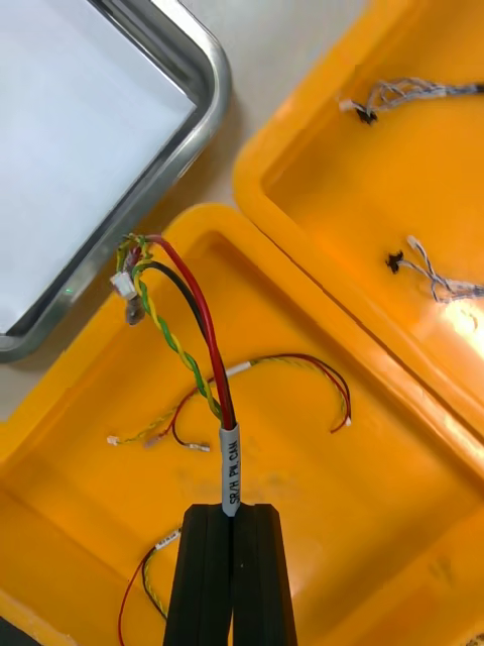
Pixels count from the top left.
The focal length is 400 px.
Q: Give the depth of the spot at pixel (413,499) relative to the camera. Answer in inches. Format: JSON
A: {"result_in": 12.8}
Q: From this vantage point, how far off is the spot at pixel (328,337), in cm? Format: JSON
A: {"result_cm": 23.8}
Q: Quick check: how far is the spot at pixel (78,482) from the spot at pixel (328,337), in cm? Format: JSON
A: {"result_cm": 23.4}
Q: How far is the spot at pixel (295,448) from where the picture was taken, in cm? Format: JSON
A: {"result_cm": 31.4}
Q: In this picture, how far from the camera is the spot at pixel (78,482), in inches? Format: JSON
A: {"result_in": 12.6}
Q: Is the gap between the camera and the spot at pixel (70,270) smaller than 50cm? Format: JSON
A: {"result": true}
